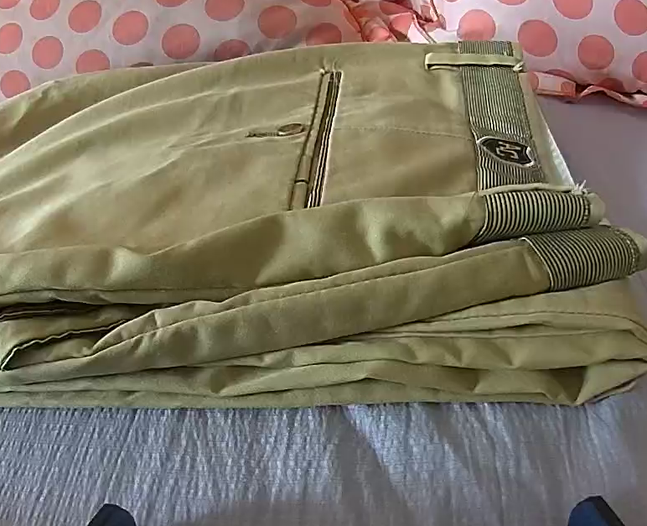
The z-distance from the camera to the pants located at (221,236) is 13.7 centimeters.
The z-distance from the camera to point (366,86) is 24.7 centimeters.
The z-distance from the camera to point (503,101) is 23.2 centimeters.
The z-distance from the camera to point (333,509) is 10.8 centimeters.
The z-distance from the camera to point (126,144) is 22.4 centimeters.
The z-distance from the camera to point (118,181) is 19.1 centimeters.
